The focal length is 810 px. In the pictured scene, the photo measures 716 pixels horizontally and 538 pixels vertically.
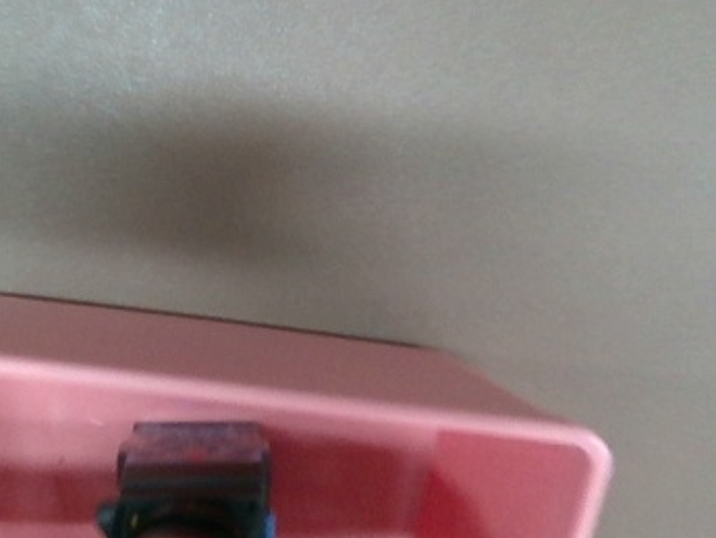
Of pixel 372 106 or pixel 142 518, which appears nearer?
pixel 142 518

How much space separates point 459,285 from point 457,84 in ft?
0.170

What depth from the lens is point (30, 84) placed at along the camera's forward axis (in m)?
0.190

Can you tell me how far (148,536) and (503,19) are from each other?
14.9cm

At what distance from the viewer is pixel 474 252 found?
0.718 feet

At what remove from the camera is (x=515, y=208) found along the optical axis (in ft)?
0.718

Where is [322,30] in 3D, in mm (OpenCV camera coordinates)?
(-9, -58, 201)

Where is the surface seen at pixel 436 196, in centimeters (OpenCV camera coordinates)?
(2.0, -1.9, 21.4)

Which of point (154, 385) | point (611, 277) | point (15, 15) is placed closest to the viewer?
point (154, 385)

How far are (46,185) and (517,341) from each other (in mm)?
131

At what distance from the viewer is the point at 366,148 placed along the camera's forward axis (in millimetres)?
208

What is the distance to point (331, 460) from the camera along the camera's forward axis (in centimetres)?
22.1

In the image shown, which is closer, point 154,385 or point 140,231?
point 154,385

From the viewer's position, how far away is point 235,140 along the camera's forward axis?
202mm

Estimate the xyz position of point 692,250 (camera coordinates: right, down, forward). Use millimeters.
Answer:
(90, -5, 231)

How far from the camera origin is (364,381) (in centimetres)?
16.5

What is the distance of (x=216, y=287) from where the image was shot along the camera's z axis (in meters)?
0.207

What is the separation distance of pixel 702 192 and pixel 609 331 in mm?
44

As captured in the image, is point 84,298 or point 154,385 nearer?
point 154,385

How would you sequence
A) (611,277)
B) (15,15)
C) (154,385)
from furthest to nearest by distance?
(611,277) → (15,15) → (154,385)

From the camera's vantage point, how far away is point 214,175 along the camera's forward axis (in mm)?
202

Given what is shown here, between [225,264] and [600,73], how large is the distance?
0.354 ft

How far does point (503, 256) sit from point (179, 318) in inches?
3.44
